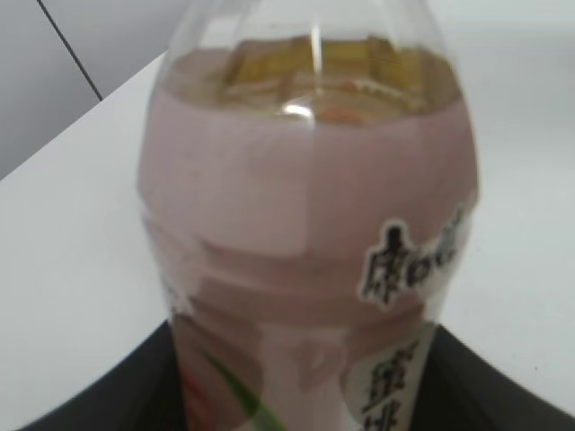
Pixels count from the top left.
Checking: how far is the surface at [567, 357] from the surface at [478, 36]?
28.5 centimeters

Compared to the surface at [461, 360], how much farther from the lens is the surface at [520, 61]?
26.2 centimeters

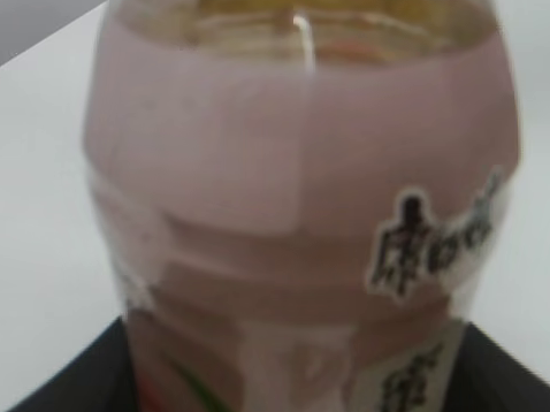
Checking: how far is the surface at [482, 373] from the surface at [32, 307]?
22.5 centimeters

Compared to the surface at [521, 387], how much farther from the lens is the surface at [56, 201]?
22.5 centimeters

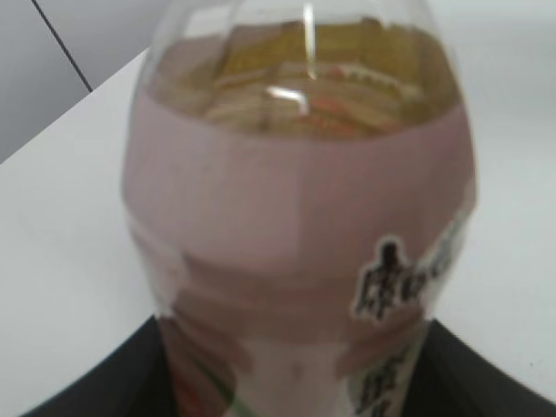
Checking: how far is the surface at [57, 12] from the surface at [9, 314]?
38.9 centimeters

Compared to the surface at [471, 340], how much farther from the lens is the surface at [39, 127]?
32.0 centimeters

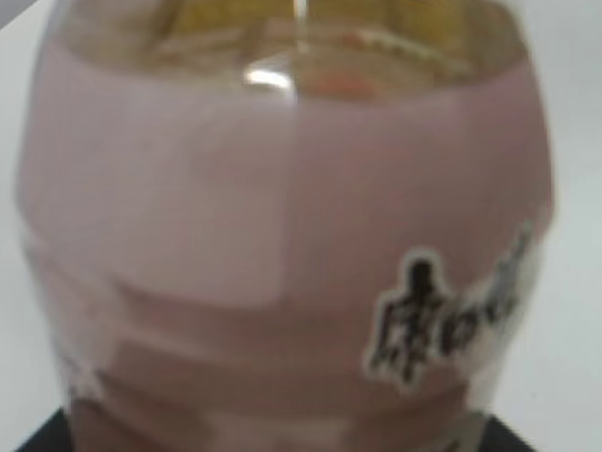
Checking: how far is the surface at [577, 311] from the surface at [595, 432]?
4.5 centimeters

